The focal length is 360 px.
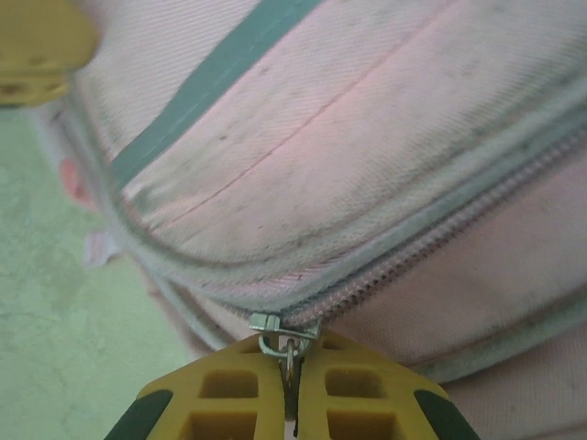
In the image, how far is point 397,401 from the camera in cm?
6.0

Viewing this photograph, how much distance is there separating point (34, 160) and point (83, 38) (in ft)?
0.849

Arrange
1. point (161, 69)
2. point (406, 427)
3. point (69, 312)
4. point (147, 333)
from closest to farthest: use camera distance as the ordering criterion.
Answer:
point (406, 427), point (161, 69), point (147, 333), point (69, 312)

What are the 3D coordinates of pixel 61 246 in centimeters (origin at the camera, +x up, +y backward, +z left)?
(-2.2, -28.1, 18.0)

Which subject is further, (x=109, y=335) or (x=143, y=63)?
(x=109, y=335)

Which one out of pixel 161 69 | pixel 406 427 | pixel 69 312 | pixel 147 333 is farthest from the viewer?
pixel 69 312

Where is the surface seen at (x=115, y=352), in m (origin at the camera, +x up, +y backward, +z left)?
(-0.088, -0.233, 0.115)

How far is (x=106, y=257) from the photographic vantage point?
0.255 metres

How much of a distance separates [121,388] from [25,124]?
0.898ft

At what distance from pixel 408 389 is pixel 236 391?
1.33 inches

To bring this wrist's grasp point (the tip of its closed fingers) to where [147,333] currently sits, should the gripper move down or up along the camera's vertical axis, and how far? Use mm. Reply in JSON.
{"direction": "down", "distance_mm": 38}

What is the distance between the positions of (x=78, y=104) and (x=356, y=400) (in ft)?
0.445

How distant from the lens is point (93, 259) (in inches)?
10.28

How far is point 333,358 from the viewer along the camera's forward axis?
2.94 inches

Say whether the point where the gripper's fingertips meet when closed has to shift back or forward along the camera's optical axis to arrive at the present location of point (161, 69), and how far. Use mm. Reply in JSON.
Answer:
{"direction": "forward", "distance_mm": 24}

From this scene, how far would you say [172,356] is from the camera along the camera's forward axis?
0.212 m

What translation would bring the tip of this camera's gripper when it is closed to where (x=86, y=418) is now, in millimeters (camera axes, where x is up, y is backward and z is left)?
(-97, -139, 134)

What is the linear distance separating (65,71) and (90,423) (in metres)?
0.218

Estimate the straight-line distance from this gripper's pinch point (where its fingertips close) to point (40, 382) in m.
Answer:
0.261

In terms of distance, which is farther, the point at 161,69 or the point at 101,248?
the point at 101,248

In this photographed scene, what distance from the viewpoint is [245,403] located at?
6.0 centimetres

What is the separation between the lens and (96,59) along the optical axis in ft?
0.416

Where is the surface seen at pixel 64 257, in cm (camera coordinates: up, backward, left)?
(-3.0, -27.6, 17.5)

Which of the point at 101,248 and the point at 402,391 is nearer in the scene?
the point at 402,391

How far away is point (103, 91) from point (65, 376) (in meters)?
0.218

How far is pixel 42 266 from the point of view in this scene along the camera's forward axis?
0.286 metres

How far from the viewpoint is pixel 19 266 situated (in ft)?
0.986
